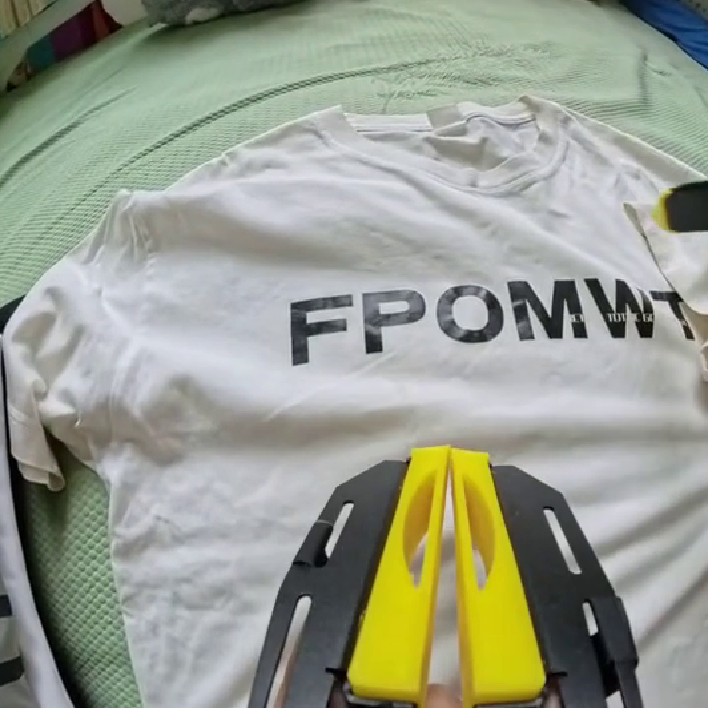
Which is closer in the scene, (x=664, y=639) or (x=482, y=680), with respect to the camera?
(x=482, y=680)

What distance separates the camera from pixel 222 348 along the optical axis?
24.1cm

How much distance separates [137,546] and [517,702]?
22.9cm

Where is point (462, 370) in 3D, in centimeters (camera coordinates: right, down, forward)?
(6.5, 0.8, 22.2)

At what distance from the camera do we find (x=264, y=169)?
1.012 feet

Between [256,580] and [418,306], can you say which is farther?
[418,306]

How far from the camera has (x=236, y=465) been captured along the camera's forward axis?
0.697 feet

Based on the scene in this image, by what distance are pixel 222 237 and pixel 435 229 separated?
0.148 m

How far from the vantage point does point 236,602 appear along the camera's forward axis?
0.591 ft

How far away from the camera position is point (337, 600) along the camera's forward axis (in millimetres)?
67

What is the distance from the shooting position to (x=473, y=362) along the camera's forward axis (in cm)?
22.4

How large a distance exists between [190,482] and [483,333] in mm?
200

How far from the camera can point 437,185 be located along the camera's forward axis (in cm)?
28.0

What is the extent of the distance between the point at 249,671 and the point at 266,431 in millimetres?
143

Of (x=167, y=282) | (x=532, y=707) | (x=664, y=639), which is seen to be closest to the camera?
(x=532, y=707)

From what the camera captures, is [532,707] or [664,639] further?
[664,639]

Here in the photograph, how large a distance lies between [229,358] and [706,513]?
0.333 meters

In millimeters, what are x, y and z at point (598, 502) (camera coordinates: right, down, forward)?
(144, 81, 177)

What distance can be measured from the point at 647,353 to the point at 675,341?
3.3 centimetres

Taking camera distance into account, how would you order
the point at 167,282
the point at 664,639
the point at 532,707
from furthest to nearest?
the point at 167,282 > the point at 664,639 > the point at 532,707

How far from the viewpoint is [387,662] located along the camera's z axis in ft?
0.172

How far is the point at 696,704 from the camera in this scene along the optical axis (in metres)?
0.098

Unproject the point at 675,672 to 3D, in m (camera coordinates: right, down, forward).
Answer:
(0.205, 0.196, 0.116)
